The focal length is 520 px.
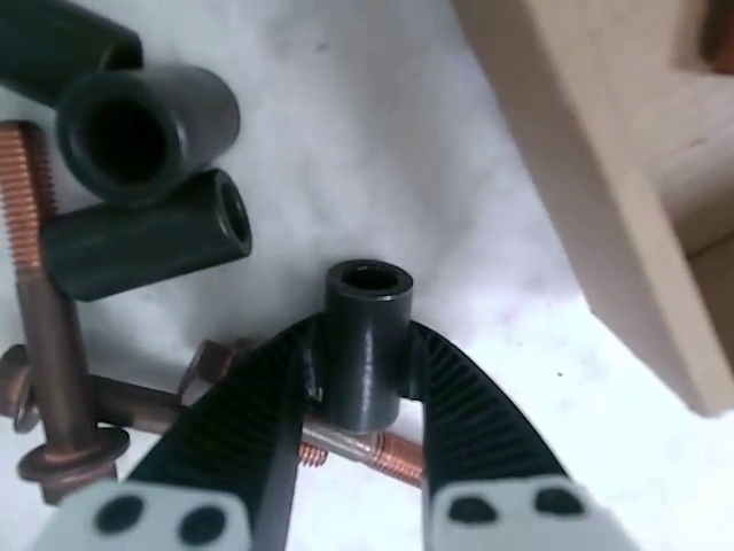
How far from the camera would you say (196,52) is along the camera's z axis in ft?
0.316

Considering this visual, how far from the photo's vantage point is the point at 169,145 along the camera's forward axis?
0.070 metres

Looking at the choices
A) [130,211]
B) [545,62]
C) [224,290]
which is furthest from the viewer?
[224,290]

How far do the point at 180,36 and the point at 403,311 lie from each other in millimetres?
67

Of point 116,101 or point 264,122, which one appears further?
point 264,122

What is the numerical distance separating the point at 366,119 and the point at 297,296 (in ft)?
0.133

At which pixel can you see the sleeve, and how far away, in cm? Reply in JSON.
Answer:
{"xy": [367, 346], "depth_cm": 10.5}

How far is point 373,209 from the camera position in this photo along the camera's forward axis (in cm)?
10.8

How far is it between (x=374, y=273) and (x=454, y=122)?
0.114 feet

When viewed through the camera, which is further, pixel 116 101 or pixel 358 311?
pixel 358 311

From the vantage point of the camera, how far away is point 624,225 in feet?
0.237

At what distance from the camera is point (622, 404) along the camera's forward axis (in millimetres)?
129

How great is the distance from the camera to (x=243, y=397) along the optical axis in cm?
9.5

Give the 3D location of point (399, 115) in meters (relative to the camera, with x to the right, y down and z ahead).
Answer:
(0.004, -0.032, 0.102)

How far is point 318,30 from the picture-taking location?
3.78 inches

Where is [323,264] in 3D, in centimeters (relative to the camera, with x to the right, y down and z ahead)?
(-1.2, -0.2, 11.2)

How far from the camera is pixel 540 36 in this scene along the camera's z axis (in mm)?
63

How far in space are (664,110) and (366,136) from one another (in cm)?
6.0
